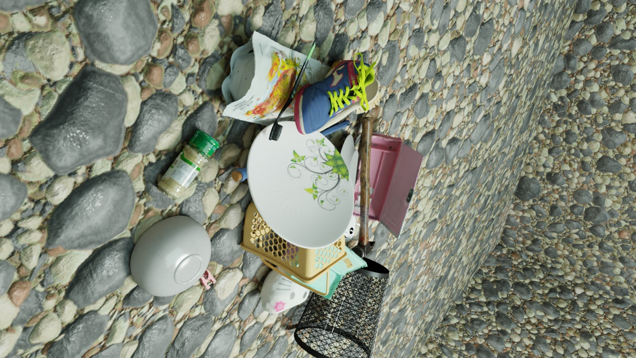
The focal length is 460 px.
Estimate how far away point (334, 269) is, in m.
0.977
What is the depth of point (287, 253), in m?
0.823
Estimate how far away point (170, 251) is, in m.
0.703
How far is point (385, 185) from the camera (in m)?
1.096
